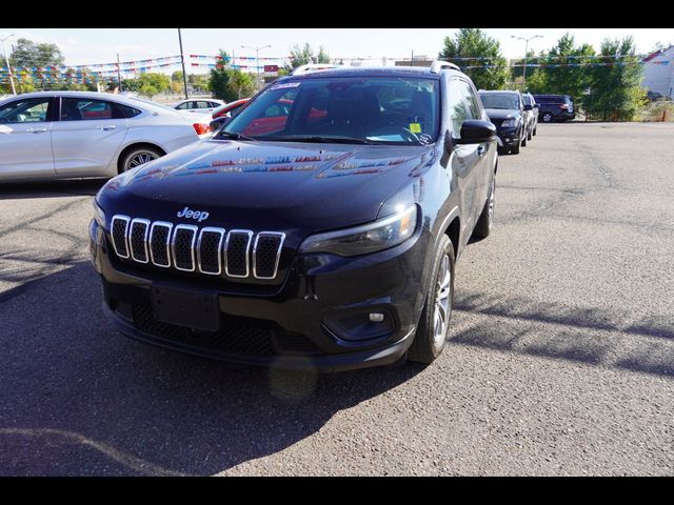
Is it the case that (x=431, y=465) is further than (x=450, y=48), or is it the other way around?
(x=450, y=48)

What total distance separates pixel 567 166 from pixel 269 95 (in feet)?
30.7

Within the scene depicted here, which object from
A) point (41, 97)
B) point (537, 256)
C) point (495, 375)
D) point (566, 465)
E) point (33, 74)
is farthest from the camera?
point (33, 74)

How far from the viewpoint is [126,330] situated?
269 cm

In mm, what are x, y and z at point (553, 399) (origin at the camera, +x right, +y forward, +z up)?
(1174, 2730, -797)

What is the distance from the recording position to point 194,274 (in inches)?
94.8

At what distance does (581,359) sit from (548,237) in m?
2.91

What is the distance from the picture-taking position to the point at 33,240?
5543 mm

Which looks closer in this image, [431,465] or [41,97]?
[431,465]

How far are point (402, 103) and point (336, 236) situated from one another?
1.77 m

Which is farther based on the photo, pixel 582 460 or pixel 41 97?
pixel 41 97

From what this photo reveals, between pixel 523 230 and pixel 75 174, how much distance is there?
268 inches

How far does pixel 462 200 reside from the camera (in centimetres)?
350

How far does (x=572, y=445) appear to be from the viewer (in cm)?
238

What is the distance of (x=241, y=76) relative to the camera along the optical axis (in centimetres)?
3969

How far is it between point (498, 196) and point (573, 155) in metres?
7.16

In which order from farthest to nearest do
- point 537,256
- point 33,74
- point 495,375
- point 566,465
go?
point 33,74 > point 537,256 > point 495,375 > point 566,465

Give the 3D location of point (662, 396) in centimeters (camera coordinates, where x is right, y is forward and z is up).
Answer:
(178, 275, -78)

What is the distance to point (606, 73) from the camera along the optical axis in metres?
35.9

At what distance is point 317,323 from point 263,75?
153ft

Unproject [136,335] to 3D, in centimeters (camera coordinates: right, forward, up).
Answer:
(-106, 266, -44)

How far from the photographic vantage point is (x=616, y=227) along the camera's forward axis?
6148mm

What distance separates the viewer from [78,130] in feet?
25.7
